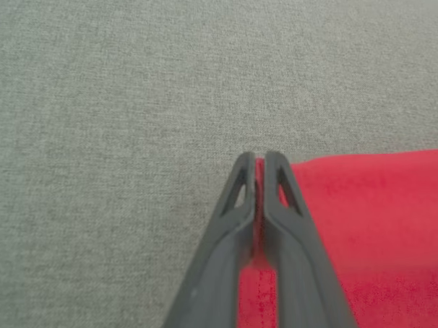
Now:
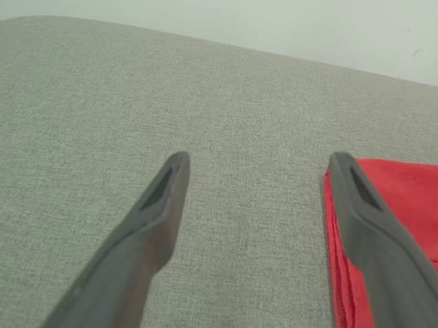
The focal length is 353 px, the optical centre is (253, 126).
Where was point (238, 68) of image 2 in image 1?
[210, 30]
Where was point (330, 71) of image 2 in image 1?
[366, 7]
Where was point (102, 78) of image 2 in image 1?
out of view
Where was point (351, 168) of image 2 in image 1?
on the gripper
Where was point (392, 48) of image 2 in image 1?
out of view
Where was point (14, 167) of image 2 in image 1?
out of view
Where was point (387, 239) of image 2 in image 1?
on the gripper
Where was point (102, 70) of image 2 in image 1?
out of view
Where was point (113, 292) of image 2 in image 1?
on the gripper
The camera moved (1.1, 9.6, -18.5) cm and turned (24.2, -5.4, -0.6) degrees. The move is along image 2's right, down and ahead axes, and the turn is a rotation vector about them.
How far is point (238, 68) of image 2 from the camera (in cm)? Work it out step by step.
Match in image 1: (210, 30)
Lens distortion: small
Corrected for the turn = (210, 30) rotated by (-24.2, 5.4, 0.6) degrees = (245, 182)
Shift in y = 182 - 68 = 114 px
Pixels from centre = 182 - 126 = 56 px
Depth = (focal length × move down - pixels from centre × move ahead) / shift = (353 × 9.6 - 56 × (-18.5)) / 114 = (3388.8 - (-1036)) / 114 = 4424.8 / 114 = 38.8 cm
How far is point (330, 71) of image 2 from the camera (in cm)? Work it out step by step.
Match in image 1: (366, 7)
Lens distortion: small
Corrected for the turn = (366, 7) rotated by (-24.2, 5.4, 0.6) degrees = (398, 161)
Shift in y = 161 - 71 = 90 px
Pixels from centre = 161 - 126 = 35 px
Depth = (focal length × move down - pixels from centre × move ahead) / shift = (353 × 9.6 - 35 × (-18.5)) / 90 = (3388.8 - (-647.5)) / 90 = 4036.3 / 90 = 44.8 cm
